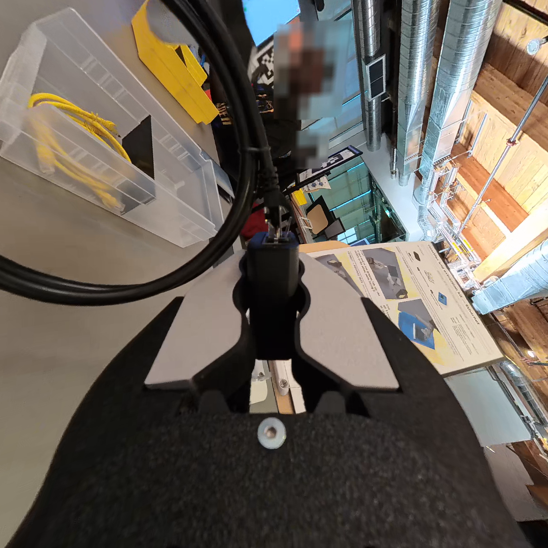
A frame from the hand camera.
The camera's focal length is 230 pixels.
Taking pixel (x=23, y=142) as the reference, pixel (x=523, y=506) is farther away by four hundred twenty-nine centimetres.
The range from the camera to pixel (x=86, y=0) is fifty-six centimetres.
In this image, the depth of pixel (x=118, y=364) is roughly seven centimetres.
The picture puts pixel (x=461, y=252) at a depth of four hundred twenty-three centimetres.
